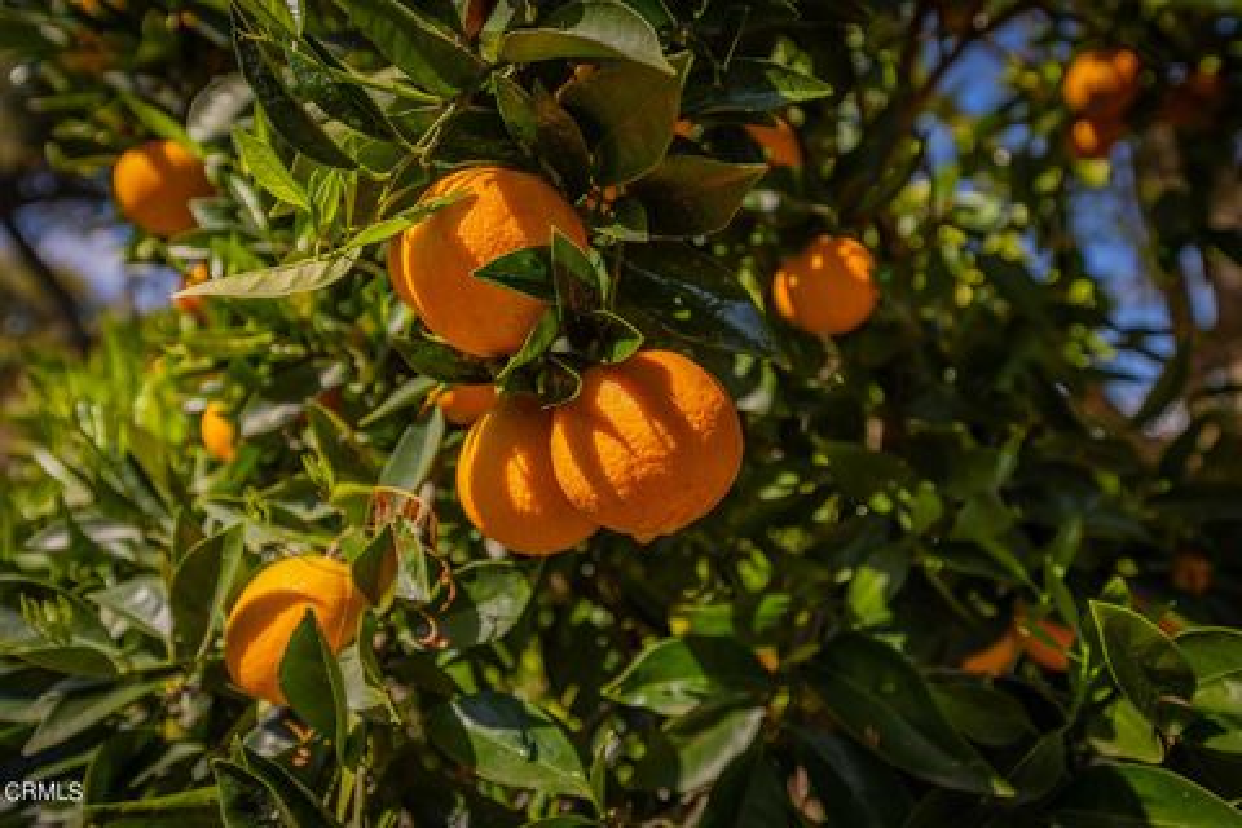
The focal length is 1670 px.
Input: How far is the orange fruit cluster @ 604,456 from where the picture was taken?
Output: It's about 64.2 cm away.
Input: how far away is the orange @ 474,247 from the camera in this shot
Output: I'd say 63.4 cm.
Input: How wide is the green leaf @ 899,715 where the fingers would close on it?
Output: Approximately 4.0 cm.
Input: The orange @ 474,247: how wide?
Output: About 6.9 cm, judging by the image.
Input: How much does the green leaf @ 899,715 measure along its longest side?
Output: I make the green leaf @ 899,715 about 11.2 cm.
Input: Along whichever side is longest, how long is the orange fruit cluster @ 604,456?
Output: Looks like 11.4 cm.
